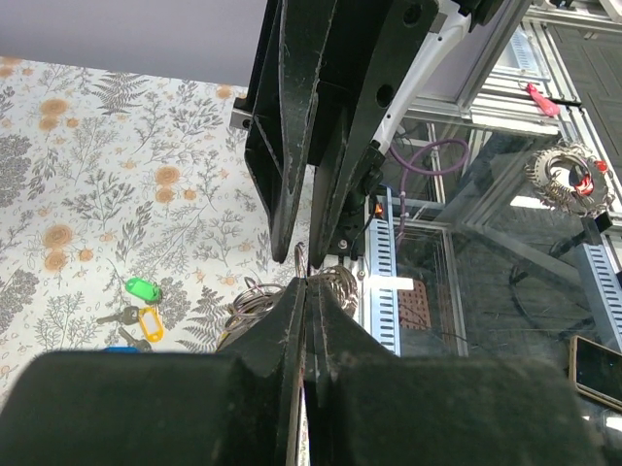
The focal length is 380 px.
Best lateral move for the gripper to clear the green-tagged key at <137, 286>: right.
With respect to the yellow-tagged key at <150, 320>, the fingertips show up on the right side of the frame.
